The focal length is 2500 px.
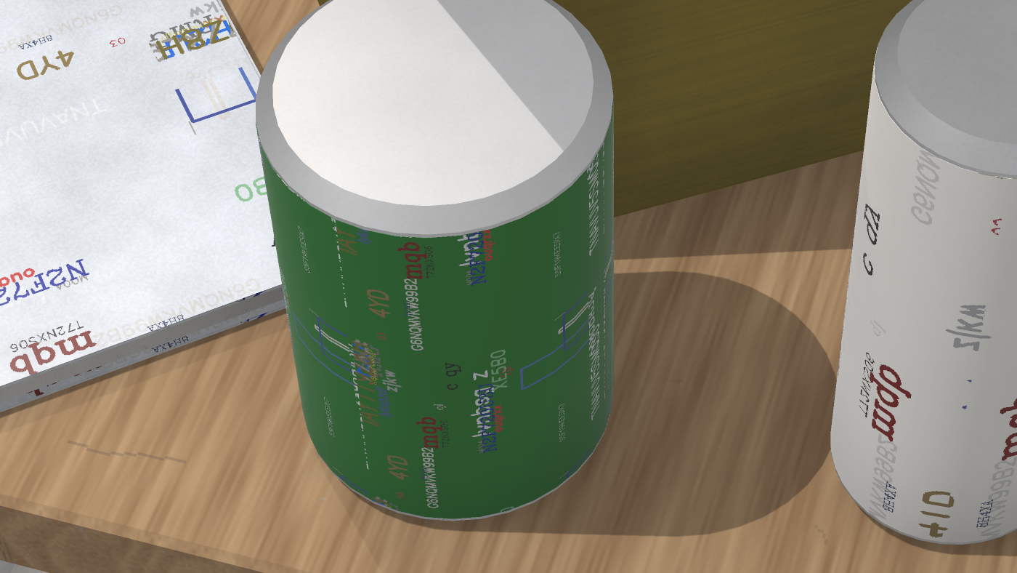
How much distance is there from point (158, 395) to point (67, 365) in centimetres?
2.3

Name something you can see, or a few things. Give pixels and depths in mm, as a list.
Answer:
- can (444, 245): 495 mm

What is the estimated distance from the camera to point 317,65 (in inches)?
20.34

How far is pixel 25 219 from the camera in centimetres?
62.6

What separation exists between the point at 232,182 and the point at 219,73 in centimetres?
3.9

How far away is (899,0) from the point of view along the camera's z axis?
1.982 ft

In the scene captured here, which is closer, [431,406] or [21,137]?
[431,406]

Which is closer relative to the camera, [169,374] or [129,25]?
[169,374]

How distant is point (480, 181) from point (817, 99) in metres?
0.154

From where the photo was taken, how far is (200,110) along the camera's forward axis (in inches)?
25.49

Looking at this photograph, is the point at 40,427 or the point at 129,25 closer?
the point at 40,427

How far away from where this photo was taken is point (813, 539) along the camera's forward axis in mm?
570

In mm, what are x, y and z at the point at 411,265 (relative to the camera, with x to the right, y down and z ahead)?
(-19, -4, 500)

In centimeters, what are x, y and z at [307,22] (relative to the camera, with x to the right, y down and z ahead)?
(-4.2, -5.5, 52.5)

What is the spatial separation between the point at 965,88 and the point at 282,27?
255 mm

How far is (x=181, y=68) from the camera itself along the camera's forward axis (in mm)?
657

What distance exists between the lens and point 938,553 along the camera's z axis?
567mm

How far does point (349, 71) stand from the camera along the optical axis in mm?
515
